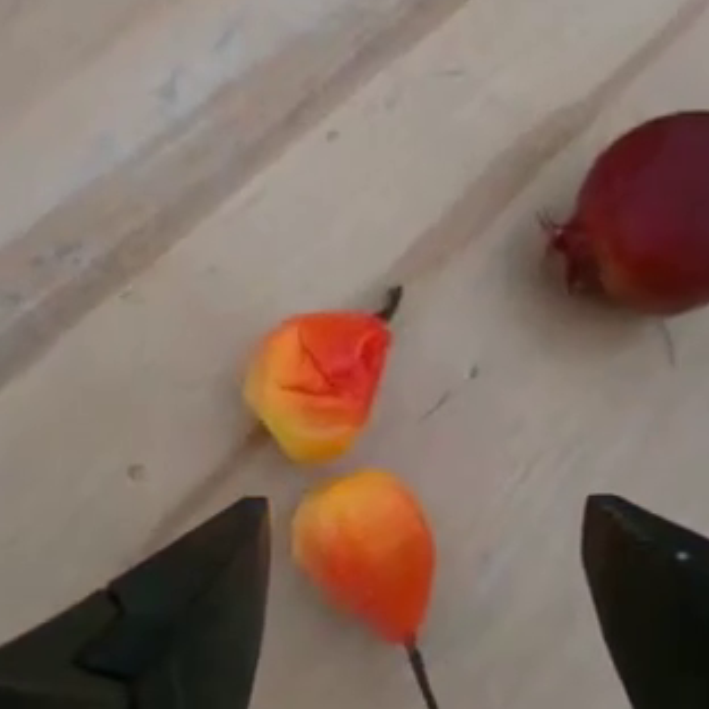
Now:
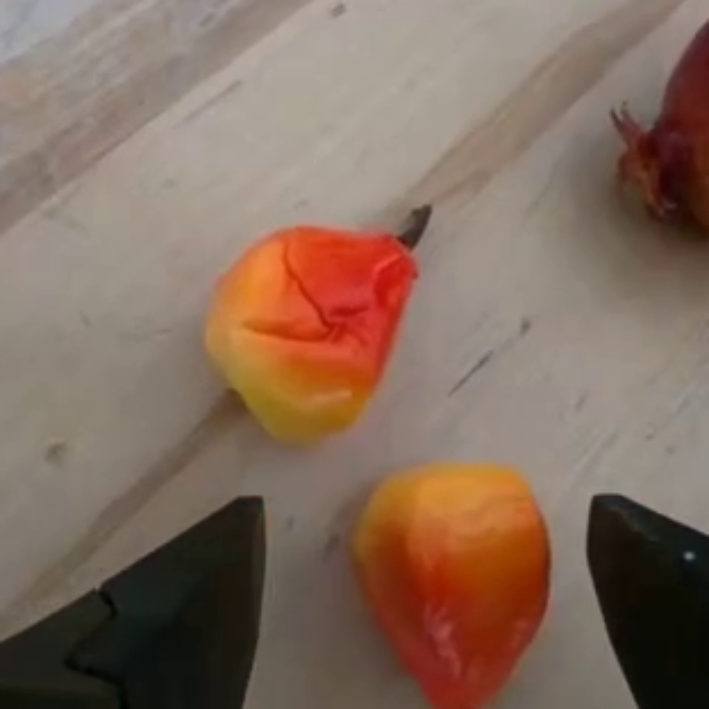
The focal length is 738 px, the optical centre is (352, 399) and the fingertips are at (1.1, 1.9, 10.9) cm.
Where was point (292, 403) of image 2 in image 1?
[304, 437]
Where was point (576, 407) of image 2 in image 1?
[514, 430]
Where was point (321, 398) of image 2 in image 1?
[325, 434]
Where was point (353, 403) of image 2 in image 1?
[347, 436]
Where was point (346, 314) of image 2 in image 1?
[342, 376]
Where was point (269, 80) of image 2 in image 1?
[281, 192]
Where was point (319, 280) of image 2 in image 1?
[323, 353]
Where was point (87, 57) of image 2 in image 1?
[147, 178]
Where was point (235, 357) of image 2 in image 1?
[265, 406]
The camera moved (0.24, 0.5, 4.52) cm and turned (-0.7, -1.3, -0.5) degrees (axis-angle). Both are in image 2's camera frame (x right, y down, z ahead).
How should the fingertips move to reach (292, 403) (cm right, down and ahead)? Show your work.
In image 1: (304, 437)
Lens distortion: small
Corrected for the turn = (304, 437) rotated by (0.7, 1.3, 0.5) degrees = (321, 428)
Disparity in x = 321 − 292 = 29 px
Pixels from centre = 321 − 352 = -31 px
Depth = (focal length × move right − pixels from centre × move ahead) ÷ disparity = (738 × 0.24 − (-31) × 4.52) ÷ 29 = (177.12 − (-140.12)) ÷ 29 = 317.24 ÷ 29 = 10.9 cm
Right of the camera = (x − centre x) × depth ÷ focal length = (292 − 352) × 10.9 ÷ 738 = -0.9 cm
Down from the camera = (y − centre y) × depth ÷ focal length = (403 − 399) × 10.9 ÷ 738 = 0.1 cm
From the fingertips = (right, down, depth) − fingertips = (-0.9, 0.1, 10.9) − (1.1, 1.9, 10.9) = (-2.0, -1.8, 0.0) cm
Between the fingers? maybe
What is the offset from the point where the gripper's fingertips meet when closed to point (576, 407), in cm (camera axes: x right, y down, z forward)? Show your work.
In image 1: (514, 430)
Lens distortion: small
Corrected for the turn = (514, 430) rotated by (0.7, 1.3, 0.5) degrees = (531, 423)
Disparity in x = 531 − 576 = -45 px
Pixels from centre = 531 − 352 = 179 px
Depth = (focal length × move right − pixels from centre × move ahead) ÷ disparity = (738 × 0.24 − 179 × 4.52) ÷ (-45) = (177.12 − 809.08) ÷ (-45) = -631.96 ÷ (-45) = 14.0 cm
Right of the camera = (x − centre x) × depth ÷ focal length = (576 − 352) × 14.0 ÷ 738 = 4.2 cm
Down from the camera = (y − centre y) × depth ÷ focal length = (407 − 399) × 14.0 ÷ 738 = 0.2 cm
From the fingertips = (right, down, depth) − fingertips = (4.2, 0.2, 14.0) − (1.1, 1.9, 10.9) = (3.1, -1.7, 3.1) cm
Between the fingers? no
